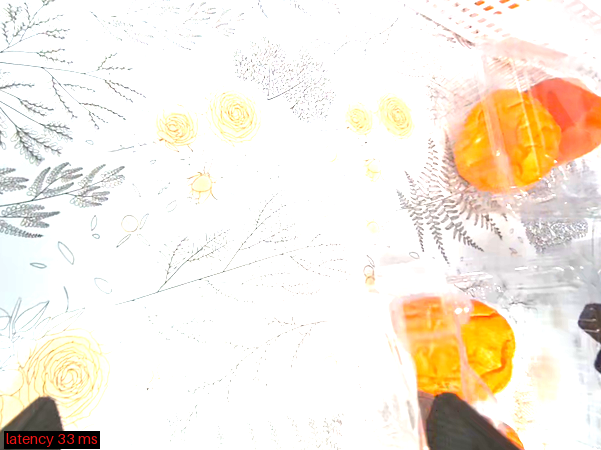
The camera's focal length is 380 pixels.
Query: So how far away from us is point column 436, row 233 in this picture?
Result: Approximately 32.9cm.
